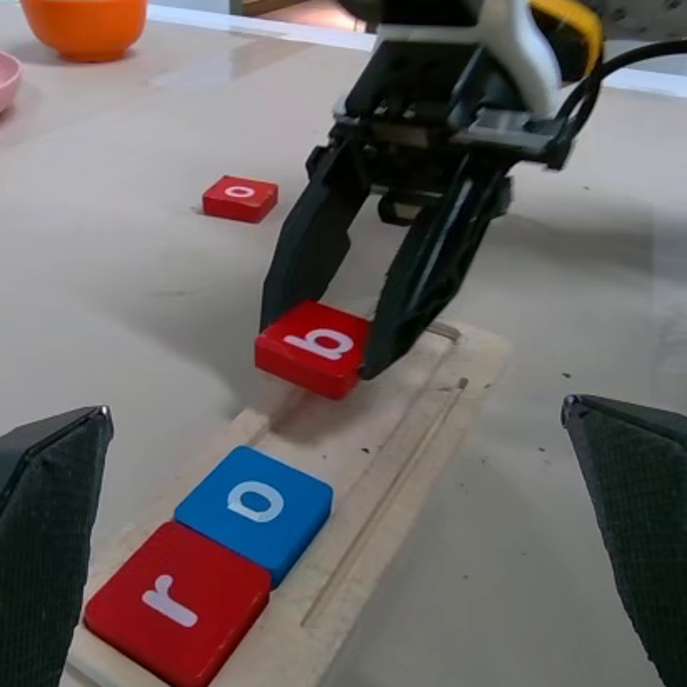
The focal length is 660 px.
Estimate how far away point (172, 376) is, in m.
0.222
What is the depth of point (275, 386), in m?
0.214
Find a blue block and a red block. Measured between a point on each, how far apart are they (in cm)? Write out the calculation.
Blue block: pixel (260, 506), depth ≈ 16.5 cm
Red block: pixel (175, 609), depth ≈ 14.2 cm
Offset across the image ≈ 2.5 cm
Depth offset = 16.5 - 14.2 = 2.3 cm
Total distance = √(offset across the image² + depth offset²) = √(2.5² + 2.3²) = 3.4 cm
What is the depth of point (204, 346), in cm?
23.6
